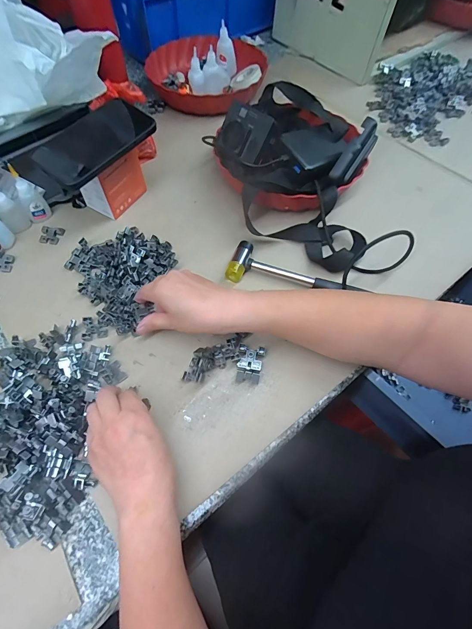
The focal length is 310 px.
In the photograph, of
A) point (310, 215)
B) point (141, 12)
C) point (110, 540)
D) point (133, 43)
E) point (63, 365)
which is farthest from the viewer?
point (133, 43)

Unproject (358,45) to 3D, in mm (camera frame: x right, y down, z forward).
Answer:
(269, -589, 775)

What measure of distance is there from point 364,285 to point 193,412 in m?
0.31

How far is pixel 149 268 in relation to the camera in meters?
0.43

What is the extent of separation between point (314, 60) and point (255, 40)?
0.17 m

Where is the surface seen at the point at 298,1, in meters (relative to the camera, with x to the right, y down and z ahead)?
(0.139, -0.703, 0.799)

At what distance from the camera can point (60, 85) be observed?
16.09 inches

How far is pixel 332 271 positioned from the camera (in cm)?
46.2

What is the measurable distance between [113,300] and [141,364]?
10.1cm

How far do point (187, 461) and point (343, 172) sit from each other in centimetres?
47.9

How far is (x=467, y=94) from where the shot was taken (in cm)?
73.4

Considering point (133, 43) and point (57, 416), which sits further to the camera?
point (133, 43)

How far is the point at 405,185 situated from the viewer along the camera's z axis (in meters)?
0.59

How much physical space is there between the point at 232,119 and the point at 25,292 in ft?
1.36

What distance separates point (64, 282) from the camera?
1.432 ft

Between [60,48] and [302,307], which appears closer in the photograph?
[302,307]

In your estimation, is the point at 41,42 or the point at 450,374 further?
the point at 41,42

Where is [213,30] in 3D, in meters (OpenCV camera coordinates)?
(-0.062, -0.707, 0.863)

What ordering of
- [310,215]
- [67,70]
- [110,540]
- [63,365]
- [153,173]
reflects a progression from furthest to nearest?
1. [153,173]
2. [310,215]
3. [67,70]
4. [63,365]
5. [110,540]

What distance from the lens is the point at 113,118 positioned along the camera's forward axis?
499 millimetres

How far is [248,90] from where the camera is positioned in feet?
2.19

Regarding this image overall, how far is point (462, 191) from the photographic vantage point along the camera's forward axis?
589 millimetres

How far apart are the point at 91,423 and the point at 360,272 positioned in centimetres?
40.2
